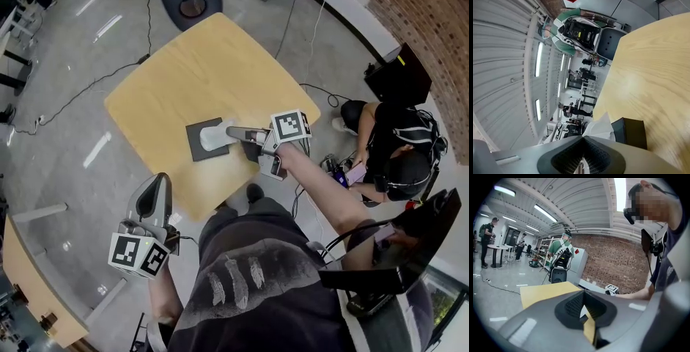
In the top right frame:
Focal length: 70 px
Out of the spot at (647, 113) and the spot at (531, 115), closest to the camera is the spot at (647, 113).
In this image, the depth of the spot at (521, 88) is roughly 2.1 meters.
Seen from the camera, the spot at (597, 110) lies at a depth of 0.5 meters.
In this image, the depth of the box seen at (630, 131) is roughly 0.1 meters.
